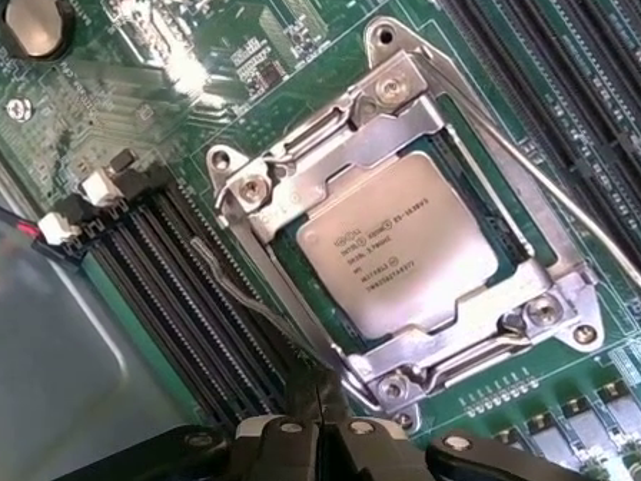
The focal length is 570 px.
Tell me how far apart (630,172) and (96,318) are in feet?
0.52

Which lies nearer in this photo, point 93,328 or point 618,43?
point 618,43

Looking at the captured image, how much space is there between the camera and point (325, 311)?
0.17 m

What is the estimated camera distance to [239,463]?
10.7 cm

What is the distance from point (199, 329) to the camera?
17.6cm

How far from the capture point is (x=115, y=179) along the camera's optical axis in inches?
5.97

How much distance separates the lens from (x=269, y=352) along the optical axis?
0.573 feet

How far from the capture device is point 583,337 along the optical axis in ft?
0.52

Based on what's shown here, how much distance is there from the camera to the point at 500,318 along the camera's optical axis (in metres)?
0.16

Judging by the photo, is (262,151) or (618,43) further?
(262,151)

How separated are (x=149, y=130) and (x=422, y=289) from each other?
0.09m

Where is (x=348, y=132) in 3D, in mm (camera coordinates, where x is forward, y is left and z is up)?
(150, -7, 28)

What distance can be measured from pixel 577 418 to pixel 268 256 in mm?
95

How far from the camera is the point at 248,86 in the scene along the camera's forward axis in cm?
15.8

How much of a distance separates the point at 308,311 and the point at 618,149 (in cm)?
9.1

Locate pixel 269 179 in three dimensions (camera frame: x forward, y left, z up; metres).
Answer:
(0.157, 0.014, 0.017)

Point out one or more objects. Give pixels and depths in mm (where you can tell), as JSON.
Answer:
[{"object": "cpu", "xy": [407, 244], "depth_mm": 152}, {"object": "round coin battery", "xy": [37, 22], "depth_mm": 160}, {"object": "thin wire lever", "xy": [587, 224]}]
